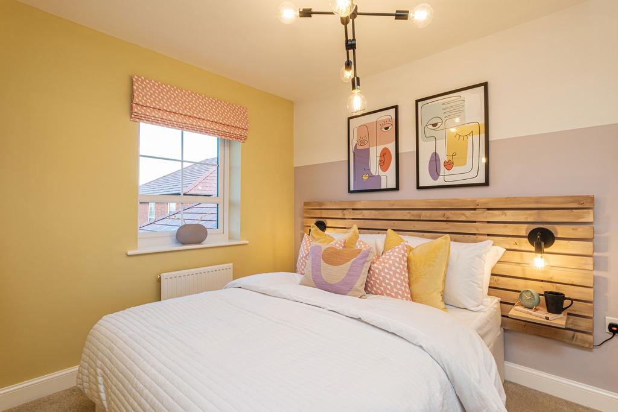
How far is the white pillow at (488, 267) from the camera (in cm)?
207.4
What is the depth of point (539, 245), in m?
1.96
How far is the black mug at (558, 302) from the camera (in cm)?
180.2
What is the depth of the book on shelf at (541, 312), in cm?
183.9
